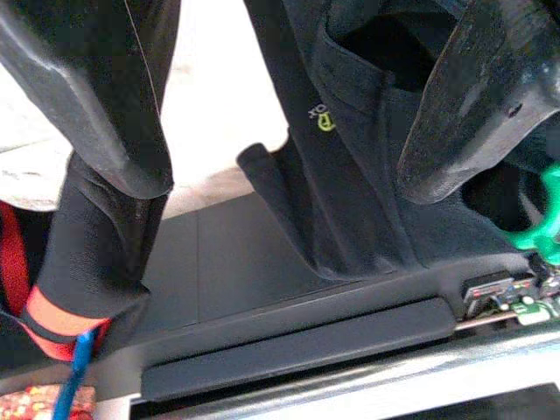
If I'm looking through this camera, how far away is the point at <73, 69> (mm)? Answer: Approximately 55 mm.
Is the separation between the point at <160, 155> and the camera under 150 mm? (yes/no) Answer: Yes.
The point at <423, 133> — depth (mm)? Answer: Approximately 88 mm.
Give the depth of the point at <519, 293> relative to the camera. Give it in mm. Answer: Approximately 796 mm.
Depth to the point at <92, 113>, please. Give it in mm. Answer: Approximately 60 mm.
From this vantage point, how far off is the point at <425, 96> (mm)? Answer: Approximately 86 mm.
